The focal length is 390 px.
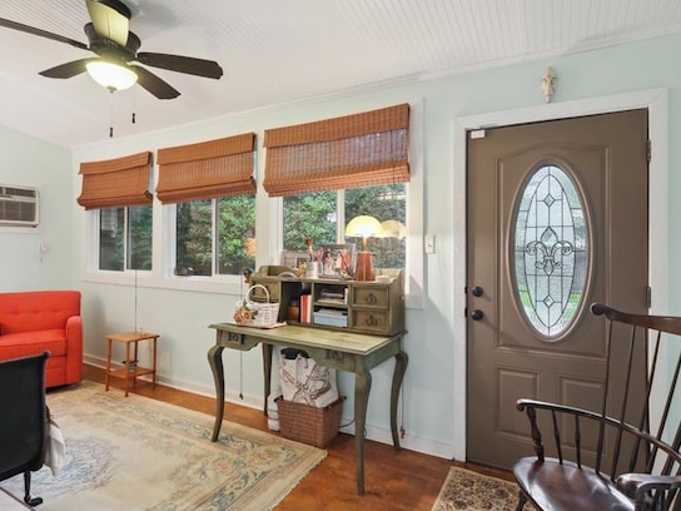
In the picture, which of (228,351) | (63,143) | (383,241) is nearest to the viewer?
(383,241)

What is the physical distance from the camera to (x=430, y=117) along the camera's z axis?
100 inches

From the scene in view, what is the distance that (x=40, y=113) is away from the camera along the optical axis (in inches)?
160

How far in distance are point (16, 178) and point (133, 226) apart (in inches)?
52.9

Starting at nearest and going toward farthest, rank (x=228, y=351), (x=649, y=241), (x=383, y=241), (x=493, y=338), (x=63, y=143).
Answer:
(x=649, y=241), (x=493, y=338), (x=383, y=241), (x=228, y=351), (x=63, y=143)

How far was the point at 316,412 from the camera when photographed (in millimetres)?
2671

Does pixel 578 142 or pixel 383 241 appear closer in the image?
pixel 578 142

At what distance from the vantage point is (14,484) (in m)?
2.32

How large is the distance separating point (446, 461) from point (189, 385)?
98.2 inches

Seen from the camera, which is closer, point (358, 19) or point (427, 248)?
point (358, 19)

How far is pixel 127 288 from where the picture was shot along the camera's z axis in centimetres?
431

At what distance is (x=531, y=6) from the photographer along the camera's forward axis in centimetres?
186

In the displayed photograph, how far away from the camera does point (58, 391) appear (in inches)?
148

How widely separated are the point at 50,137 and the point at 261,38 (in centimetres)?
354

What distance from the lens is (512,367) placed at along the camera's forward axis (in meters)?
2.28

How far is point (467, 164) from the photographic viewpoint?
2410mm

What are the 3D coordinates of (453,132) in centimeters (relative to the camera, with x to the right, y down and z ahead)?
(73, -79, 243)

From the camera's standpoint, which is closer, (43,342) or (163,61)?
(163,61)

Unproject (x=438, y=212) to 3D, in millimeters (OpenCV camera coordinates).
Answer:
(657, -286, 2521)

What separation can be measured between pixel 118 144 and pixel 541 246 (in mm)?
4342

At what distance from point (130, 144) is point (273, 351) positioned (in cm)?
276

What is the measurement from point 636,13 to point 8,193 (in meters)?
5.65

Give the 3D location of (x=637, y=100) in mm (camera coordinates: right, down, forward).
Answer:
(1566, -813, 1936)
